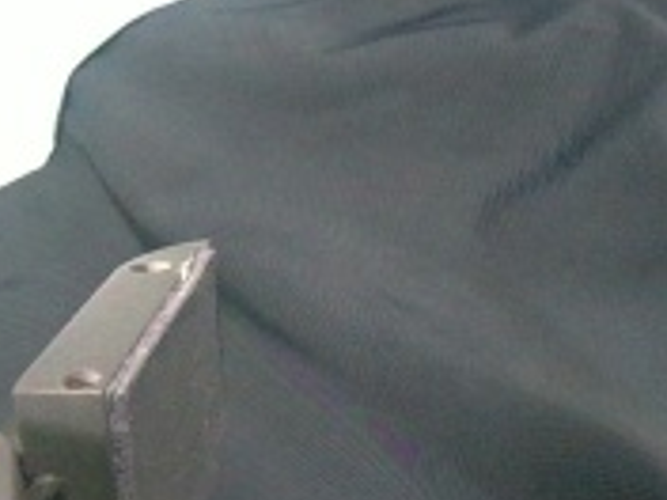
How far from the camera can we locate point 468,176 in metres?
0.164

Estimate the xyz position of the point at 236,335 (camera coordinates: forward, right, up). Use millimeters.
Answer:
(169, -19, -18)

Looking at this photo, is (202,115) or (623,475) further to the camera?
(202,115)

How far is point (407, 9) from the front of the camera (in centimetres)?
19.1

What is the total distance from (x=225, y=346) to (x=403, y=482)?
0.165ft

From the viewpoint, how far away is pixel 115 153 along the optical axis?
0.626ft

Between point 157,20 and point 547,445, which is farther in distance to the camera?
point 157,20

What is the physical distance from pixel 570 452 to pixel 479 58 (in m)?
0.084

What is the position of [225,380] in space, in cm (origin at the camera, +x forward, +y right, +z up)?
(16.8, -2.2, -2.7)

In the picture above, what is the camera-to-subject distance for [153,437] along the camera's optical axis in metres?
0.083

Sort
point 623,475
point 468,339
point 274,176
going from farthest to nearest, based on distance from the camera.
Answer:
point 274,176 → point 468,339 → point 623,475

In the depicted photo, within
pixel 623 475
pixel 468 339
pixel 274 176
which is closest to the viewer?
pixel 623 475

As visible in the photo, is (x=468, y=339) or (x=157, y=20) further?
(x=157, y=20)

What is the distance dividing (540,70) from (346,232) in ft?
0.166

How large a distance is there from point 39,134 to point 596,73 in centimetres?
15.1

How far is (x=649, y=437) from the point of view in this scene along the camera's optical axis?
4.88 inches

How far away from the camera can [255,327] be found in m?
0.167

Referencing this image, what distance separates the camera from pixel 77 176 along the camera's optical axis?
0.199 metres

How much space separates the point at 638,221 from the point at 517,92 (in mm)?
38

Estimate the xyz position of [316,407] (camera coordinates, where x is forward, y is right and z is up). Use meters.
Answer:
(0.155, -0.003, -0.030)

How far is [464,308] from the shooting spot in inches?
5.92

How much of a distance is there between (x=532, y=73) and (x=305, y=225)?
55mm

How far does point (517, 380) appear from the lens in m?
0.139
